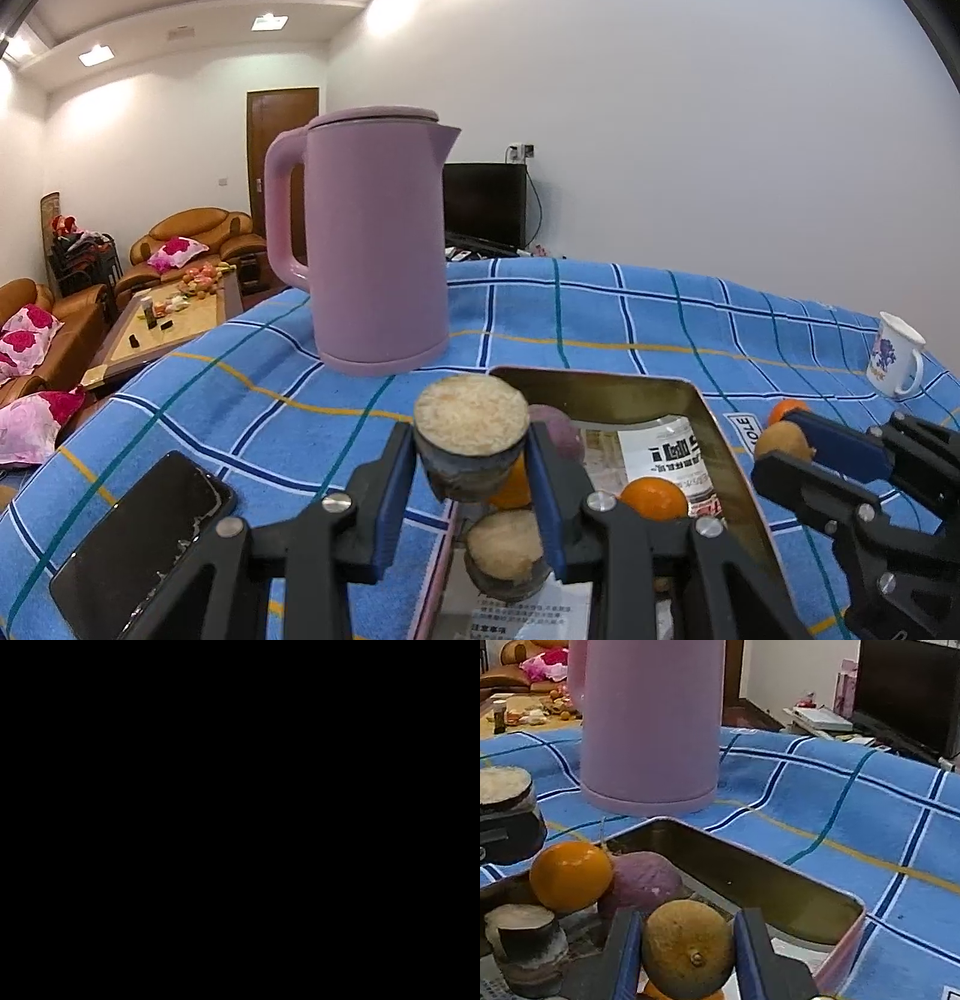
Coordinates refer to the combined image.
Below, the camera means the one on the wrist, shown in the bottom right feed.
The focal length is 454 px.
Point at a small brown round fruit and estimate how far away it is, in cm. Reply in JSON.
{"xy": [685, 949], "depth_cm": 11.0}
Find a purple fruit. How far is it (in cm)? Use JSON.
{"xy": [646, 879], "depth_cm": 23.2}
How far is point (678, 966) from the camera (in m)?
0.108
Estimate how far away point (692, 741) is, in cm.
39.9
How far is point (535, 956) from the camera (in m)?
0.190
